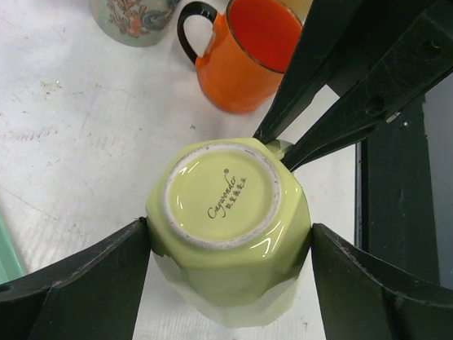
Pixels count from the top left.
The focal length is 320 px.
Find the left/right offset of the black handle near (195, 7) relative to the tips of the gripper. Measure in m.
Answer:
left 0.036
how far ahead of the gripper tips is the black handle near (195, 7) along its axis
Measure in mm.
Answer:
213
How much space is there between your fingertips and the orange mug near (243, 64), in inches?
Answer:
7.1
